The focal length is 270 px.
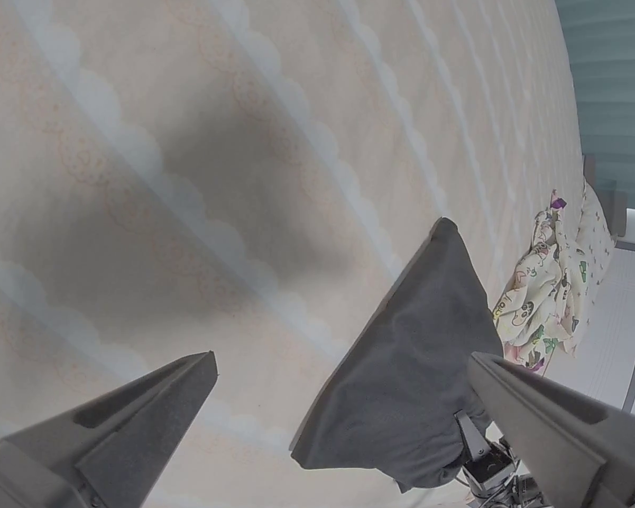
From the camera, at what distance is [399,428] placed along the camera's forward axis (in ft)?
0.806

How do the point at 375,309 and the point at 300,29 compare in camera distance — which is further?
the point at 375,309

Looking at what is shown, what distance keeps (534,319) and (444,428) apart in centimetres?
26.8

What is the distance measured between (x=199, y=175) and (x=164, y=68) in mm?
51

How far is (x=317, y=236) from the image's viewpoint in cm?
16.0

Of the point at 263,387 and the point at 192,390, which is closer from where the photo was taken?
the point at 192,390

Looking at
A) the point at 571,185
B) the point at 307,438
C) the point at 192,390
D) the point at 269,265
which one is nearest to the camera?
the point at 192,390

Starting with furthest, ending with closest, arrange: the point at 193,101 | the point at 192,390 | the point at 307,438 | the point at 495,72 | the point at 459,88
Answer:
the point at 495,72, the point at 459,88, the point at 307,438, the point at 193,101, the point at 192,390

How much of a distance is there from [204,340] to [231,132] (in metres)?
0.104

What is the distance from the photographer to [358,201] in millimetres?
171

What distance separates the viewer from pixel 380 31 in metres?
0.148

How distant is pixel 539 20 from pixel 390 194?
64.2 cm

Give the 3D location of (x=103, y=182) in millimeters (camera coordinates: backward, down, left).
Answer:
(-94, -27, 89)

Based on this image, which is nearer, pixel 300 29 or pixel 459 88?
pixel 300 29

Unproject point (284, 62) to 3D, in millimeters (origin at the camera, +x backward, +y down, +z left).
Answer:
(-122, -99, 19)

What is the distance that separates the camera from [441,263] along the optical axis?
8.61 inches

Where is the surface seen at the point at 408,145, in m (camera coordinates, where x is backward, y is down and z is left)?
(-0.186, -0.080, -0.068)

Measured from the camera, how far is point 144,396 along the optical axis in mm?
62

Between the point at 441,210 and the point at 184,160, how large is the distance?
206 millimetres

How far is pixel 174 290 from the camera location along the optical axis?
0.399ft

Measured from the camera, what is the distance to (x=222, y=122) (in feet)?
0.379

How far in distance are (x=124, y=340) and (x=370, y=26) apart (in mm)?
230

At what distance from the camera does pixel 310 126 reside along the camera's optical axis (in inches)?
5.52
